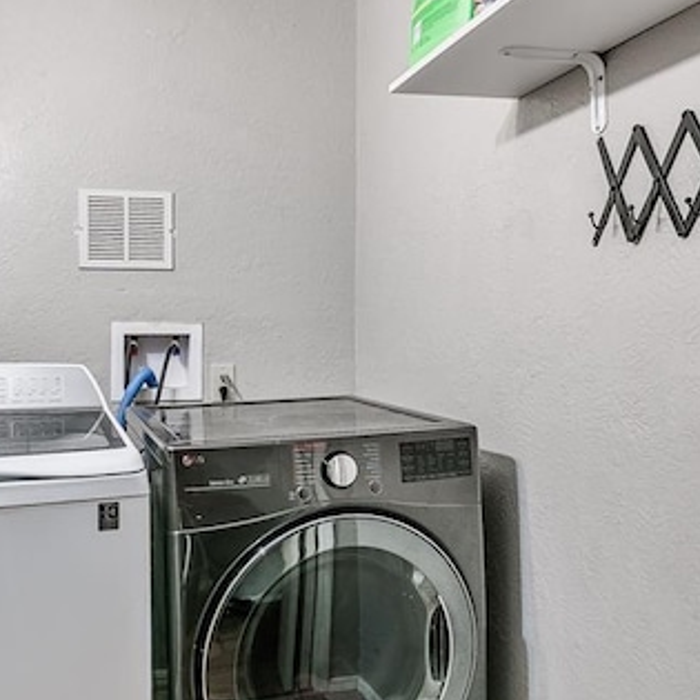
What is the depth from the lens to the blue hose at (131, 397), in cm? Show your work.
Edge pixels: (153, 370), (117, 419)
Real size parallel to the image plane ≈ 17.8 cm
Size in the image = √((153 - 117)² + (419 - 370)²) = 61 px
Focal length ≈ 740 px
Distance from the camera = focal length · real size / size in the image = 740 · 17.8 / 61 = 215.9 cm
